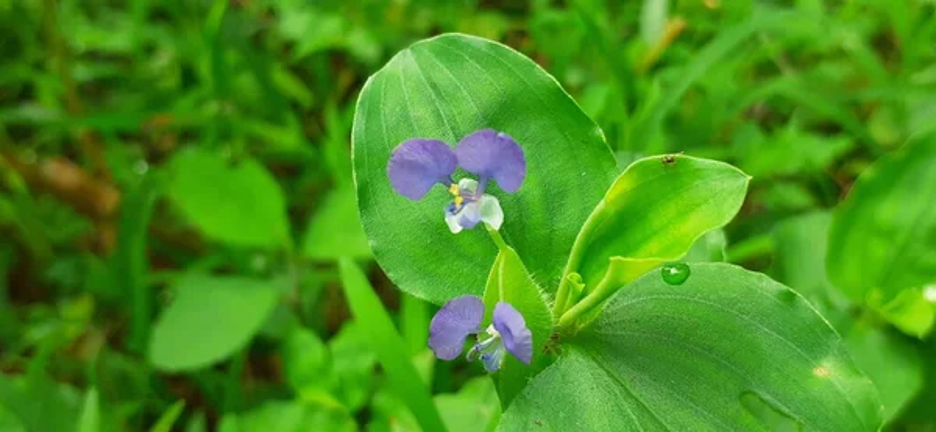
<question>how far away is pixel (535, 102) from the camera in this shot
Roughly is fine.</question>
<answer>About 0.21 meters.</answer>
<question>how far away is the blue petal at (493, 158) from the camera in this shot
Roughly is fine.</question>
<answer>About 0.18 meters.</answer>
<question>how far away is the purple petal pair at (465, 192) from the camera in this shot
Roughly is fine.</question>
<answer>About 0.19 meters.</answer>
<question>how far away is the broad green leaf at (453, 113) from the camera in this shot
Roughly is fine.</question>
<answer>About 0.21 meters.</answer>
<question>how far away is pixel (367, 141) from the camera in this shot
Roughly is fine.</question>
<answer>About 0.21 meters.</answer>
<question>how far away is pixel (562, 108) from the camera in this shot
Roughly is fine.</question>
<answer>About 0.21 meters.</answer>
